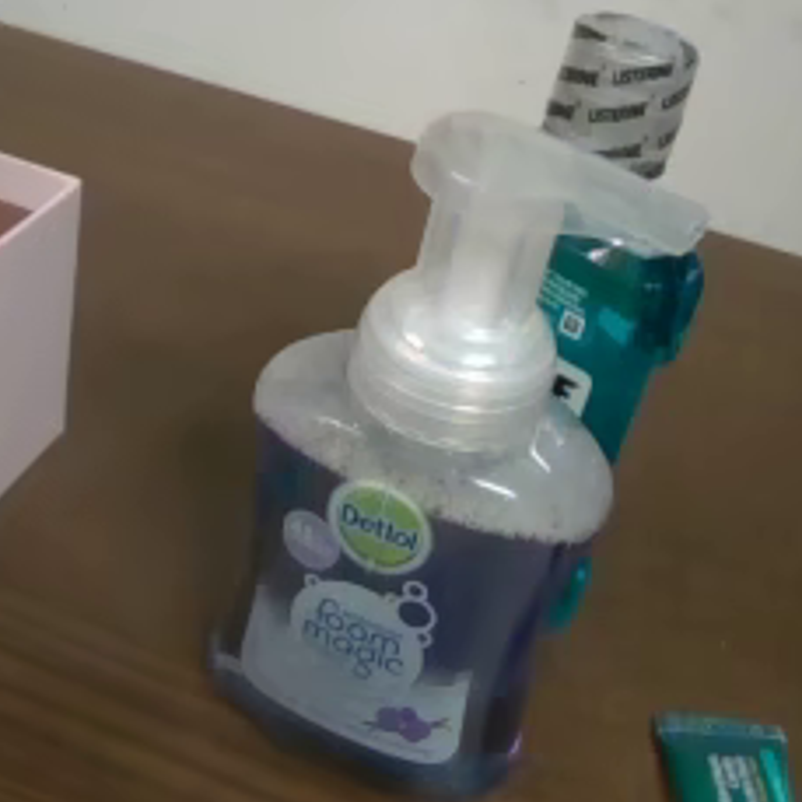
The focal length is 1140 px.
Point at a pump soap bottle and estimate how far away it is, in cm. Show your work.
Pixel: (432, 474)
Edge pixels: (261, 381), (605, 511)
Size in the image = √((605 − 261)² + (511 − 381)²) = 368 px
Physical size ≈ 8.0 cm
Distance from the camera = focal length × physical size / size in the image = 1140 × 8.0 / 368 = 24.8 cm
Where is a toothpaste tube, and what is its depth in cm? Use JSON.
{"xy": [719, 754], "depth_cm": 29.8}
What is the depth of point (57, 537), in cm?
33.0
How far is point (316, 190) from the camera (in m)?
0.57
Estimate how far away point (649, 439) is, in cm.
43.8
